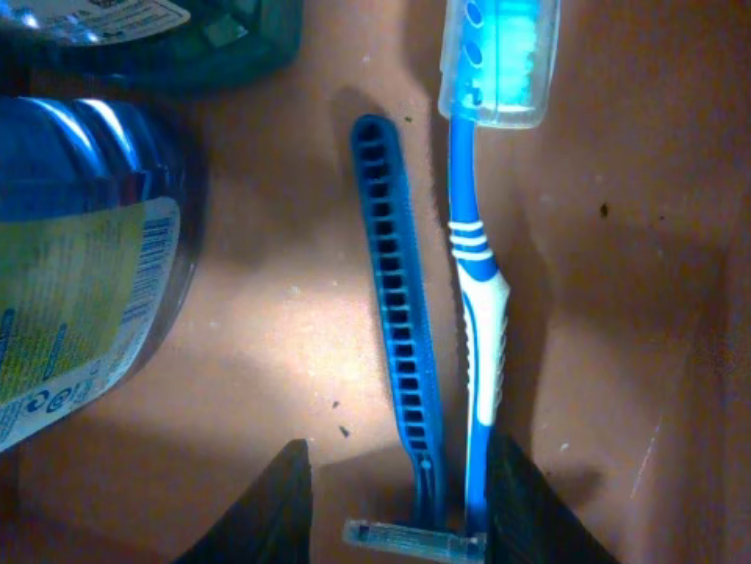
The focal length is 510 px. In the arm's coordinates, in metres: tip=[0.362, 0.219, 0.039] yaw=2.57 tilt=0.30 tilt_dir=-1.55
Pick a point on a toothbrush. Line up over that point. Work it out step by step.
Toothbrush: pixel (499, 36)
Going straight down, the gripper lands at: (404, 385)
Error right in the image ~ 0.020 m
Error up in the image ~ 0.082 m
Image right, in the arm's axes = (cos(yaw), sin(yaw)) = (cos(2.57), sin(2.57)) = (-0.841, 0.541)
Image up, in the arm's axes = (-sin(yaw), cos(yaw)) = (-0.541, -0.841)
Move = error right * image right + error up * image up = 0.020 * (-0.841, 0.541) + 0.082 * (-0.541, -0.841) = (-0.061, -0.058) m
Goal = tip + move = (0.362, 0.219) + (-0.061, -0.058) = (0.301, 0.161) m
Length of the move = sqrt((-0.061)**2 + (-0.058)**2) = 0.084 m
Already lined up (within 0.02 m)? 0.084 >= 0.02, so no
